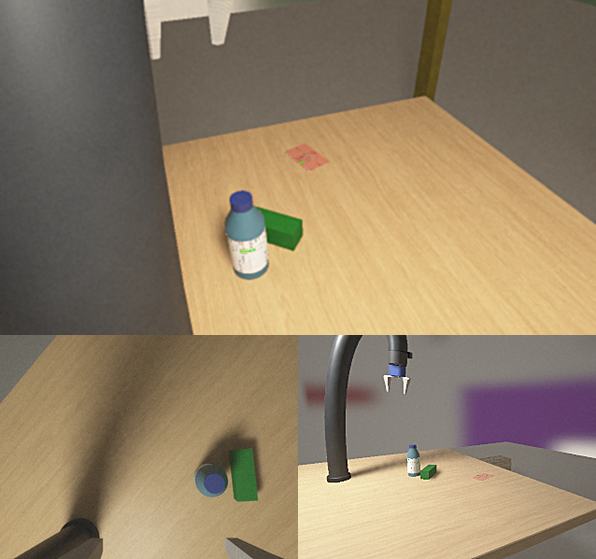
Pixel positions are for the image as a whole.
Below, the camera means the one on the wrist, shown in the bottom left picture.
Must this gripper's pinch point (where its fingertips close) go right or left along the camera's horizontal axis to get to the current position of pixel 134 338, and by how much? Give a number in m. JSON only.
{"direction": "left", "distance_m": 0.041}

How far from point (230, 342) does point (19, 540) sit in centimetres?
64.9

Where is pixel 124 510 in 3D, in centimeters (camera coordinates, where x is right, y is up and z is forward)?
(-5.4, -13.9, 49.4)

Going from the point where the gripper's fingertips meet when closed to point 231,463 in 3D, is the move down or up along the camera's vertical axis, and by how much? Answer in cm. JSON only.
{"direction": "up", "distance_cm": 2.7}

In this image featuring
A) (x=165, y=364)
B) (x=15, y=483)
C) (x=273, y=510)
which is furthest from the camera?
(x=15, y=483)

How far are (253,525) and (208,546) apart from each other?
0.332 ft

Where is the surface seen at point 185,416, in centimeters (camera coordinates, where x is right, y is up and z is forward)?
(7.7, 6.5, 48.2)

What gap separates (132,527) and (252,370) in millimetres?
412

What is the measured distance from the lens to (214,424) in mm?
472

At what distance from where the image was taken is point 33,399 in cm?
54.4

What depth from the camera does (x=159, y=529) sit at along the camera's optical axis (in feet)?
1.574

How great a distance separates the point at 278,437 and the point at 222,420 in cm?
11.1

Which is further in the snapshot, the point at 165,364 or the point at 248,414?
the point at 165,364

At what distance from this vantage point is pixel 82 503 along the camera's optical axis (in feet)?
1.677

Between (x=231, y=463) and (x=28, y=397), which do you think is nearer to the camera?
(x=231, y=463)

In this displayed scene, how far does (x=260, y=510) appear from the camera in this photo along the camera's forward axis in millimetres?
449

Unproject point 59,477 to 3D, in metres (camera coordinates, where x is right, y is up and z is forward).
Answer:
(-0.207, -0.069, 0.524)

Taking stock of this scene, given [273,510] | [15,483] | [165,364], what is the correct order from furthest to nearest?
1. [15,483]
2. [165,364]
3. [273,510]

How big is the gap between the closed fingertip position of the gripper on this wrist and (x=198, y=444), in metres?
0.357

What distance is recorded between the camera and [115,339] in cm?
51.7

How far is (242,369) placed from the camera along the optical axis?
0.467 metres

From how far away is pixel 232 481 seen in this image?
0.459m

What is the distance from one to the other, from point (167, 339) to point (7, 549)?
0.607 metres

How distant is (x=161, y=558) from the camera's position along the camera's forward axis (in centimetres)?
47.6

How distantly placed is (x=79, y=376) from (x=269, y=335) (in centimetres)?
41.7

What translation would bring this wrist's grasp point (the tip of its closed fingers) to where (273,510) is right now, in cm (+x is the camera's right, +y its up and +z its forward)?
(23.5, -6.6, 30.9)

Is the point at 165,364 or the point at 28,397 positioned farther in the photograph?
the point at 28,397
